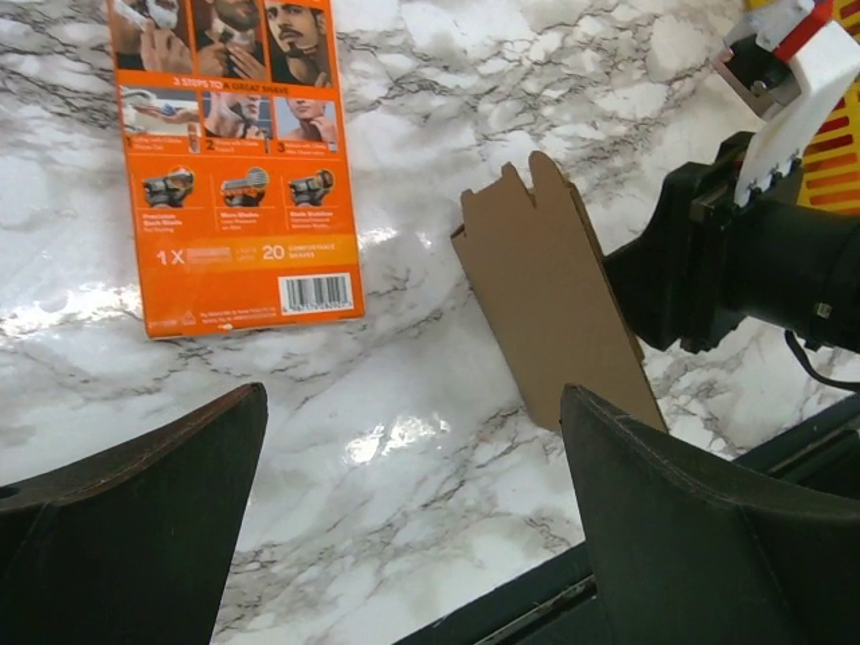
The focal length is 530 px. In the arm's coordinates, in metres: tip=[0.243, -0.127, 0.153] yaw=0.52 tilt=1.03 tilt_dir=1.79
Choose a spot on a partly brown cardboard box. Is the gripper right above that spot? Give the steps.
Partly brown cardboard box: pixel (527, 247)
Spot straight below the gripper: (303, 385)
Gap right in the image ≈ 0.098 m
Gap up in the image ≈ 0.068 m
Image right, in the arm's axes = (cos(yaw), sin(yaw)) = (cos(0.52), sin(0.52)) = (0.868, 0.497)
Image up, in the arm's axes = (-sin(yaw), cos(yaw)) = (-0.497, 0.868)
Move = gap right * image right + gap up * image up = 0.098 * (0.868, 0.497) + 0.068 * (-0.497, 0.868) = (0.051, 0.108) m
Target = tip + move = (0.243, -0.127) + (0.051, 0.108) = (0.294, -0.019) m
Distance to move = sqrt(0.051^2 + 0.108^2) = 0.119 m
Lined up (within 0.02 m)? 0.119 >= 0.02, so no
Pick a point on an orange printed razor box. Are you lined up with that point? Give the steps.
Orange printed razor box: pixel (229, 93)
Spot straight below the gripper: (303, 385)
Gap right in the image ≈ -0.043 m
Gap up in the image ≈ 0.135 m
Image right, in the arm's axes = (cos(yaw), sin(yaw)) = (cos(0.52), sin(0.52)) = (0.868, 0.497)
Image up, in the arm's axes = (-sin(yaw), cos(yaw)) = (-0.497, 0.868)
Move = gap right * image right + gap up * image up = -0.043 * (0.868, 0.497) + 0.135 * (-0.497, 0.868) = (-0.104, 0.096) m
Target = tip + move = (0.243, -0.127) + (-0.104, 0.096) = (0.139, -0.031) m
Distance to move = sqrt((-0.104)^2 + 0.096^2) = 0.142 m
Lined up (within 0.02 m)? 0.142 >= 0.02, so no
